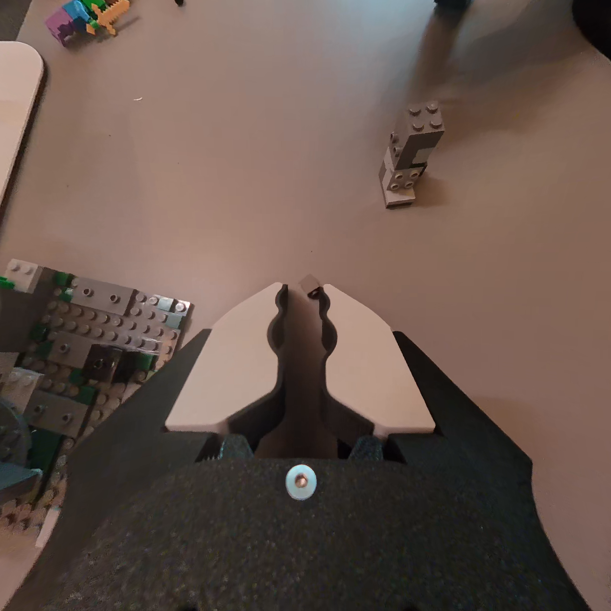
The point at column 572, row 126 is more remote from the camera than the point at column 378, row 318 by 62 mm.
The point at column 172, row 91 sits 179 mm from the camera.
The distance between the lens and the point at column 164, row 303 is 143 mm.
The z-distance from the camera to the point at column 47, row 249 is 159 mm.
Measured from the camera, the point at column 433, row 247 is 150 mm away.
The Euclidean distance from the point at column 433, row 247 to the point at column 295, row 302 measures 87 mm.
In this image, the depth of the point at column 295, row 302 is roughly 147 mm.
